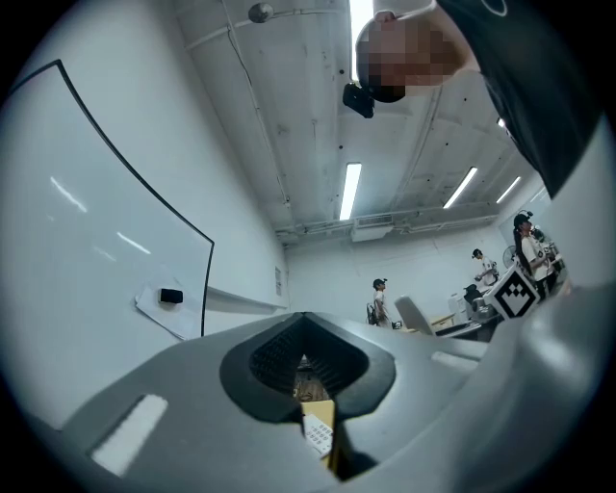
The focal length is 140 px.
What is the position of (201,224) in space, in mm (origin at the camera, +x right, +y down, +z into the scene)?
(-820, -161, 968)

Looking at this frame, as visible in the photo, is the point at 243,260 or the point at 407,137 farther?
the point at 407,137

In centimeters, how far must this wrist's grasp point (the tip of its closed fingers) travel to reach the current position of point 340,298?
346.7

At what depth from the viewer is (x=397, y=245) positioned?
3689 millimetres

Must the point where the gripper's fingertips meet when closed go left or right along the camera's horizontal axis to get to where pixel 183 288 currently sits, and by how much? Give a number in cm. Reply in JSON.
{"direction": "left", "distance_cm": 61.0}

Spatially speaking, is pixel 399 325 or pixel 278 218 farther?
pixel 278 218

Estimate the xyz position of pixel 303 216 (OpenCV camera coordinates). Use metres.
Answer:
(-0.106, -0.692, 3.347)

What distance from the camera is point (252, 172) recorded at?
207.8 cm

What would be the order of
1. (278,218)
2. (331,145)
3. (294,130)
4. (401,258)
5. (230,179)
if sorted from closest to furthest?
1. (230,179)
2. (294,130)
3. (331,145)
4. (278,218)
5. (401,258)

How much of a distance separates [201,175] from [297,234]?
105.59 inches

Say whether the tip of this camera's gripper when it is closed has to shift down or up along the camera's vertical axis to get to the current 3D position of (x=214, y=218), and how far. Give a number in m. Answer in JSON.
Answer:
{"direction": "up", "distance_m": 0.300}

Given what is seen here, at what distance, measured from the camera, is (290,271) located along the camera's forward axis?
12.197 ft

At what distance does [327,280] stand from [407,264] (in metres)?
2.199

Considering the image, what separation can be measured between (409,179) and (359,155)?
1383 mm

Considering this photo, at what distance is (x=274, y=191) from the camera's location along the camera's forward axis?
2.458m

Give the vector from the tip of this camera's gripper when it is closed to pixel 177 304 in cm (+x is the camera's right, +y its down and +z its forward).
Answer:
(-59.8, 21.4, 38.8)

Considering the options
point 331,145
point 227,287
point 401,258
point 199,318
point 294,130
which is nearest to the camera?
point 199,318

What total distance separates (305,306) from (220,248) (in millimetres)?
2616

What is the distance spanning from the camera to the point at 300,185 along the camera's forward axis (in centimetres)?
263.3

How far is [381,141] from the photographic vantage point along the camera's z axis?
2034mm

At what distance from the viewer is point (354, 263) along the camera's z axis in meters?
3.616

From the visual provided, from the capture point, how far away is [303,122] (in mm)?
1694

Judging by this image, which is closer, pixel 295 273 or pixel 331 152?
pixel 331 152

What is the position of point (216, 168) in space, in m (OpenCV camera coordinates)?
(-0.935, -0.780, 1.231)

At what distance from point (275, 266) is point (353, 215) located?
85.56 inches

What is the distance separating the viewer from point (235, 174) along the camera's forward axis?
5.525 ft

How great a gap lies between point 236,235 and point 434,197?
4.891m
